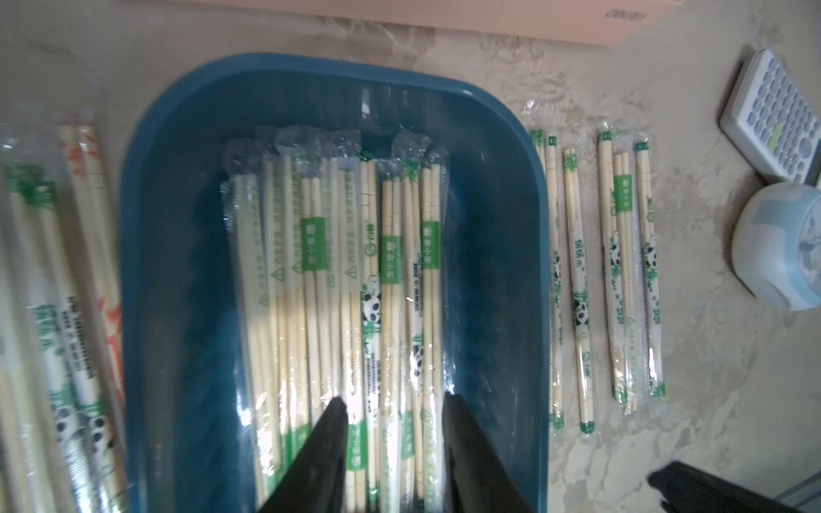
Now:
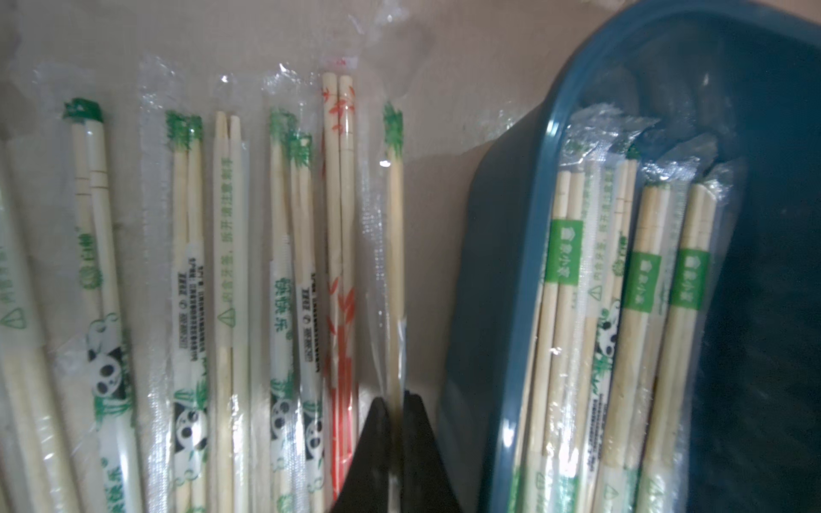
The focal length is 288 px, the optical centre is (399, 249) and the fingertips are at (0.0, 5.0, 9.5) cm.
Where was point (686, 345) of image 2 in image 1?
[435, 299]
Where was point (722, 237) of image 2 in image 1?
[451, 206]
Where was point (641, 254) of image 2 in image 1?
[386, 237]
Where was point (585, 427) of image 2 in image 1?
[363, 382]
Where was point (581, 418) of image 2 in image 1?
[358, 375]
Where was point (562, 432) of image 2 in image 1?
[332, 389]
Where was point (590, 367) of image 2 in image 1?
[360, 332]
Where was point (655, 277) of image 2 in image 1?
[401, 253]
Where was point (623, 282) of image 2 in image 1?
[378, 260]
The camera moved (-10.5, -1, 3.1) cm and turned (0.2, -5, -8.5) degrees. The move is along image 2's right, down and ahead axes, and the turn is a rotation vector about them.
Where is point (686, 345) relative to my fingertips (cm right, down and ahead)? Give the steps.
Match in image 1: (435, 299)
Lens distortion: small
Without the rotation = (435, 299) rotated by (-0.2, 5, 8.5) degrees = (453, 307)
Parallax in x = 453 − 686 = -233 px
Pixels from centre = 453 − 399 = 54 px
Depth = (focal length × move right − pixels from centre × move ahead) / parallax = (288 × (-10.5) − 54 × 3.1) / (-233) = (-3024 − 167.4) / (-233) = -3191.4 / (-233) = 13.7 cm
Right of the camera ≈ 13.7 cm
Down from the camera ≈ 4.3 cm
Offset = (right, down, depth) − fingertips = (13.7, 4.3, 13.7) − (0.0, 5.0, 9.5) = (13.7, -0.7, 4.2) cm
Between the fingers? no
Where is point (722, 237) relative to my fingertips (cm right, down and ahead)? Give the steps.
Match in image 1: (451, 206)
Lens distortion: small
Without the rotation = (451, 206) rotated by (-0.2, 5, 8.5) degrees = (483, 216)
Parallax in x = 483 − 722 = -239 px
Pixels from centre = 483 − 399 = 84 px
Depth = (focal length × move right − pixels from centre × move ahead) / parallax = (288 × (-10.5) − 84 × 3.1) / (-239) = (-3024 − 260.4) / (-239) = -3284.4 / (-239) = 13.7 cm
Right of the camera = (x − centre x) × depth / focal length = (722 − 399) × 13.7 / 288 = 15.4 cm
Down from the camera = (y − centre y) × depth / focal length = (237 − 249) × 13.7 / 288 = -0.6 cm
Offset = (right, down, depth) − fingertips = (15.4, -0.6, 13.7) − (0.0, 5.0, 9.5) = (15.4, -5.6, 4.2) cm
Between the fingers? no
